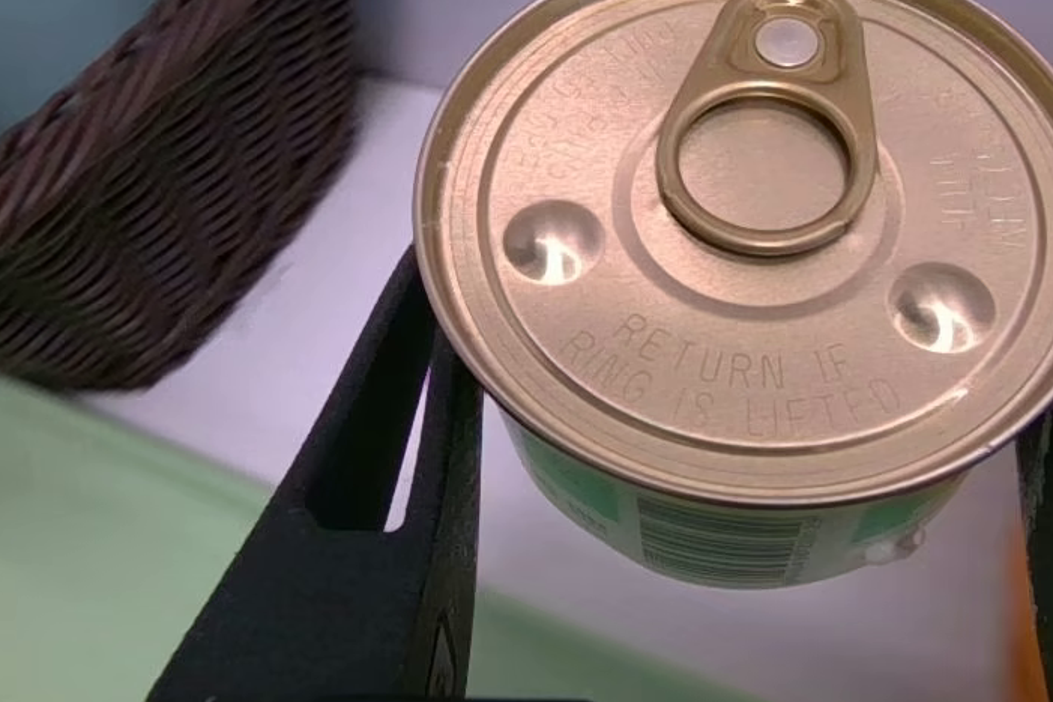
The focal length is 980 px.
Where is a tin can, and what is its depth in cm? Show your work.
Pixel: (765, 254)
Edge pixels: (517, 15), (984, 457)
Size in pixels = sqrt((984 - 517)^2 + (457 - 15)^2) = 643 px
Physical size: about 6.6 cm
Distance from the camera = focal length * physical size / size in pixels = 980 * 6.6 / 643 = 10.1 cm
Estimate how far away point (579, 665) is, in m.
0.221
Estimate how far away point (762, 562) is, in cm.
9.6
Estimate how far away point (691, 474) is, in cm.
8.3
